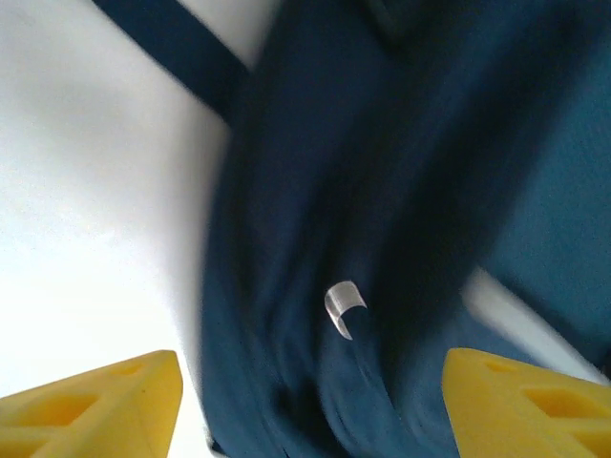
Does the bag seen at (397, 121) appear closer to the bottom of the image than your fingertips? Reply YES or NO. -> NO
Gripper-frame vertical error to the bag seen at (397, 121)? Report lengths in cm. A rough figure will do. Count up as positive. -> 5
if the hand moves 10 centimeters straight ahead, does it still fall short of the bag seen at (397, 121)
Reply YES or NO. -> NO
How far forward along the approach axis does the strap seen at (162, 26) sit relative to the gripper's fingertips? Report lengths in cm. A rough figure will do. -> 9
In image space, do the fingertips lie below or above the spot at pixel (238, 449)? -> above
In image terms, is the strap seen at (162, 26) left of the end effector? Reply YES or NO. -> YES
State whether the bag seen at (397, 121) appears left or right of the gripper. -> right
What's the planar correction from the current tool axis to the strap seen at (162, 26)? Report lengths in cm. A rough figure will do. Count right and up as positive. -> (-6, 8)
